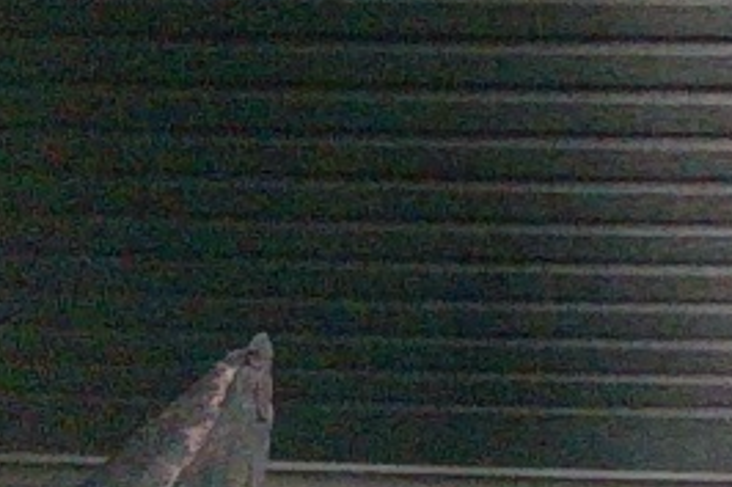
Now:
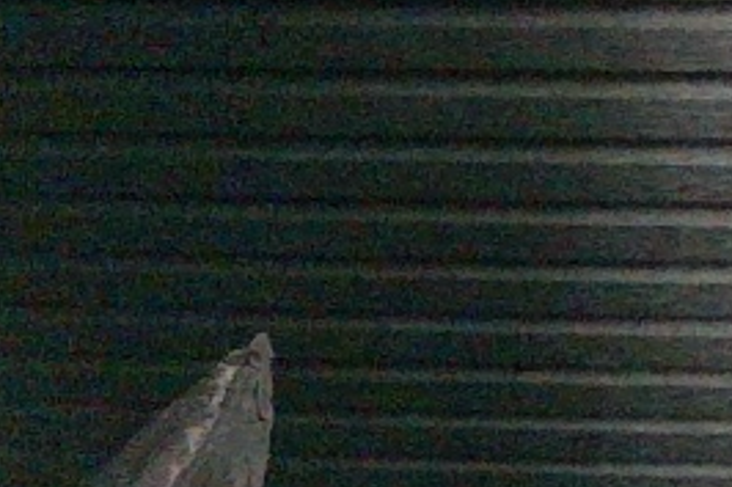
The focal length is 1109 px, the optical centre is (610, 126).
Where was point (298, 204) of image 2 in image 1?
[398, 107]
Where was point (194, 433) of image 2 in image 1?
on the gripper
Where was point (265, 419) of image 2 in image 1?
on the gripper
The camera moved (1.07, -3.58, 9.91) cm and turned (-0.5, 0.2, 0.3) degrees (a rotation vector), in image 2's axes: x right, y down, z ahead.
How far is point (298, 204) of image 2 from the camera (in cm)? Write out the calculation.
Same point in image 1: (398, 107)
Lens distortion: small
With the camera's turn undone = (398, 107) rotated by (0.5, -0.2, -0.3) degrees = (394, 98)
Shift in y = 98 − 204 = -106 px
Pixels from centre = 98 − 126 = -28 px
Depth = (focal length × move down − pixels from centre × move ahead) ÷ shift = (1109 × (-3.58) − (-28) × 9.91) ÷ (-106) = (-3970.22 − (-277.48)) ÷ (-106) = -3692.74 ÷ (-106) = 34.8 cm
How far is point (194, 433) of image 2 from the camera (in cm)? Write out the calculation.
Same point in image 1: it moves with the camera, so can't triangulate
Estimated depth ≈ 8.7 cm
